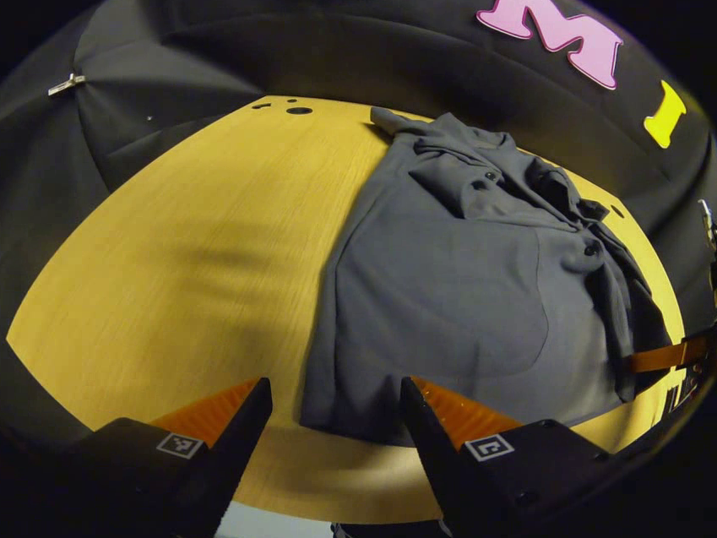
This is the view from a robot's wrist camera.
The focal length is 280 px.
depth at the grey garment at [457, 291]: 20.9 centimetres
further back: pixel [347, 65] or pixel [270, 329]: pixel [347, 65]
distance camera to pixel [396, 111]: 53.8 centimetres
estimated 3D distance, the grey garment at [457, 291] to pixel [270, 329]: 14.6 centimetres
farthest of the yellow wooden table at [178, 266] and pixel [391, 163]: pixel [391, 163]
